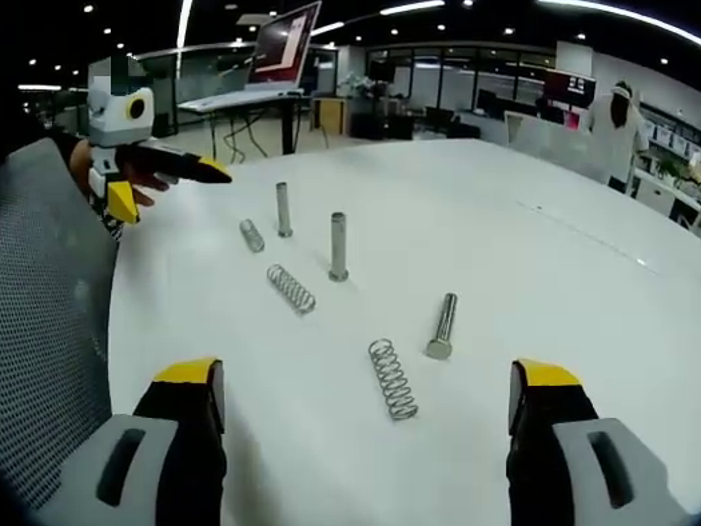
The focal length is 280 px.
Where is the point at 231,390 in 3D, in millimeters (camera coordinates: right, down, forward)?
(-71, 78, 148)

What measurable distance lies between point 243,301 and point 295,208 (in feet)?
0.594

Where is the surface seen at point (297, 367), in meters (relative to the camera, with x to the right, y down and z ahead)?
(-0.033, 0.066, 0.167)

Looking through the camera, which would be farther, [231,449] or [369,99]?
[369,99]

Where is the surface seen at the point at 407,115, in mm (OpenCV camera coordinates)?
(1068, -2737, 4693)

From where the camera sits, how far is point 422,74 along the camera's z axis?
4.506 meters

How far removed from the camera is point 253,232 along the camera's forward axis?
0.289m

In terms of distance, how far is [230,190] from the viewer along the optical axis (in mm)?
422

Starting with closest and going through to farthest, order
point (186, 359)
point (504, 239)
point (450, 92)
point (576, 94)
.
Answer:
1. point (186, 359)
2. point (504, 239)
3. point (576, 94)
4. point (450, 92)

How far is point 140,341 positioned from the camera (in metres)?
0.166

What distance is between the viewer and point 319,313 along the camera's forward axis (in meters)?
0.208

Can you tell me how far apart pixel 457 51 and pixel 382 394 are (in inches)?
227.76

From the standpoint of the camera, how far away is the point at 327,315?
206 millimetres

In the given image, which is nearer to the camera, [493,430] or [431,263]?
[493,430]

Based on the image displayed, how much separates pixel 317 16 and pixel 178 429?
753mm

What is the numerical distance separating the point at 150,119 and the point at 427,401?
0.373 metres

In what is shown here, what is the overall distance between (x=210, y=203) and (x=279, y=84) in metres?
0.430

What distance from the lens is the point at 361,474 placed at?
0.111 m

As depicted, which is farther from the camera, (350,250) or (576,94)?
(576,94)

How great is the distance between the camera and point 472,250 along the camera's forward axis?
28.9cm

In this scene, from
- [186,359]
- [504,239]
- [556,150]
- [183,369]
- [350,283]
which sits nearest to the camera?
[183,369]

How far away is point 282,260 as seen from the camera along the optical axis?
0.264 m

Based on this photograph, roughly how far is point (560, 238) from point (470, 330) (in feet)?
0.837
